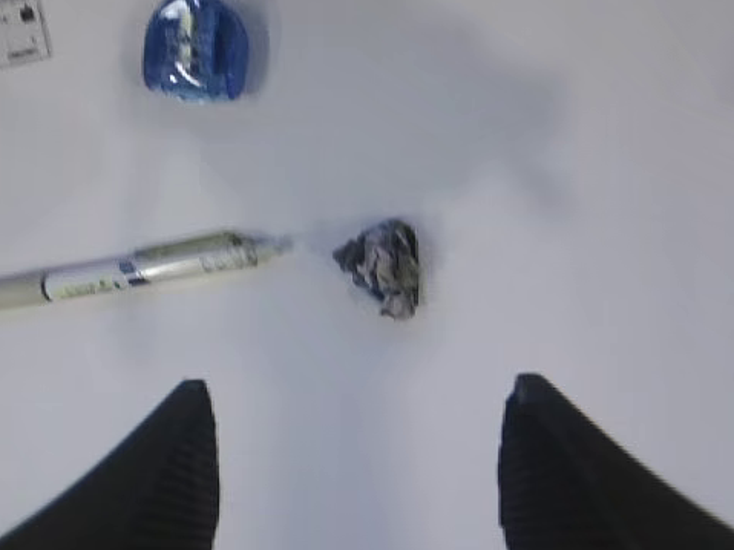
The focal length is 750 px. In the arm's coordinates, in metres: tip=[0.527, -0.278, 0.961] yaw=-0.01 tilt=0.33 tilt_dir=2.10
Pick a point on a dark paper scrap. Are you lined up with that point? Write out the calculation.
Dark paper scrap: pixel (382, 264)
Where the gripper would land: (418, 252)
Offset right in the image ≈ -0.012 m
Offset up in the image ≈ -0.003 m
Image right, in the arm's axes = (cos(yaw), sin(yaw)) = (cos(-0.01), sin(-0.01)) = (1.000, -0.010)
Image up, in the arm's axes = (-sin(yaw), cos(yaw)) = (0.010, 1.000)
Move = offset right × image right + offset up × image up = -0.012 × (1.000, -0.010) + (-0.003) × (0.010, 1.000) = (-0.012, -0.003) m
Target = tip + move = (0.527, -0.278) + (-0.012, -0.003) = (0.515, -0.281) m
Length of the move = √((-0.012)² + (-0.003)²) = 0.012 m
Lined up (within 0.02 m)? 0.012 < 0.02, so yes
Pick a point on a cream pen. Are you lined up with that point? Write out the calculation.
Cream pen: pixel (111, 275)
Where the gripper would land: (418, 252)
Offset right in the image ≈ -0.119 m
Offset up in the image ≈ -0.012 m
Image right, in the arm's axes = (cos(yaw), sin(yaw)) = (cos(-0.01), sin(-0.01)) = (1.000, -0.010)
Image up, in the arm's axes = (-sin(yaw), cos(yaw)) = (0.010, 1.000)
Move = offset right × image right + offset up × image up = -0.119 × (1.000, -0.010) + (-0.012) × (0.010, 1.000) = (-0.119, -0.011) m
Target = tip + move = (0.527, -0.278) + (-0.119, -0.011) = (0.408, -0.289) m
Length of the move = √((-0.119)² + (-0.011)²) = 0.120 m
Lined up (within 0.02 m)? 0.120 ≥ 0.02, so no
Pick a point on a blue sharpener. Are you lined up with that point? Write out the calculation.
Blue sharpener: pixel (193, 46)
Where the gripper would land: (418, 252)
Offset right in the image ≈ -0.083 m
Offset up in the image ≈ 0.073 m
Image right, in the arm's axes = (cos(yaw), sin(yaw)) = (cos(-0.01), sin(-0.01)) = (1.000, -0.010)
Image up, in the arm's axes = (-sin(yaw), cos(yaw)) = (0.010, 1.000)
Move = offset right × image right + offset up × image up = -0.083 × (1.000, -0.010) + 0.073 × (0.010, 1.000) = (-0.082, 0.074) m
Target = tip + move = (0.527, -0.278) + (-0.082, 0.074) = (0.445, -0.204) m
Length of the move = √((-0.082)² + 0.074²) = 0.110 m
Lined up (within 0.02 m)? 0.110 ≥ 0.02, so no
